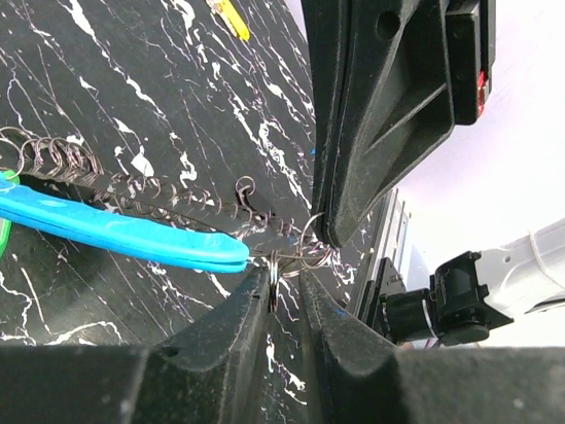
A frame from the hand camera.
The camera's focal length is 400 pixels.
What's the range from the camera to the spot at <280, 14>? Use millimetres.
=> 567 mm
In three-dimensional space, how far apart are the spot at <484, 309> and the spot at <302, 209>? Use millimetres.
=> 224 mm
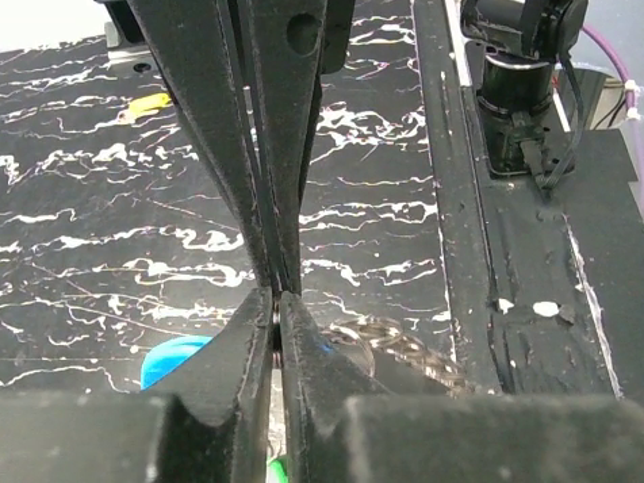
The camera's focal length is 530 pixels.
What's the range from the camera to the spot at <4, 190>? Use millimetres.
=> 583 mm
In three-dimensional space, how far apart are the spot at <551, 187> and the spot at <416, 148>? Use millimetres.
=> 127 mm
